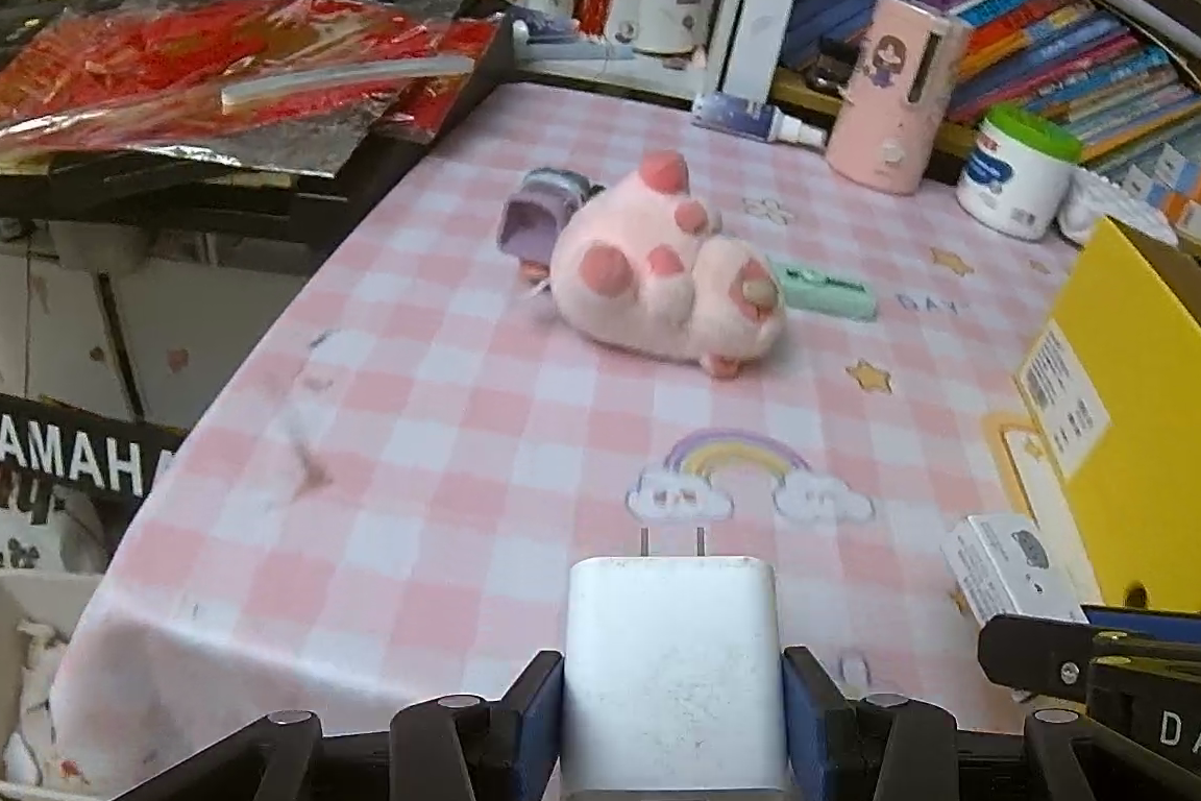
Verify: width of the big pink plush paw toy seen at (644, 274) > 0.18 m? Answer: No.
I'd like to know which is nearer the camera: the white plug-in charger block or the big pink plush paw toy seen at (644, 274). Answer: The white plug-in charger block.
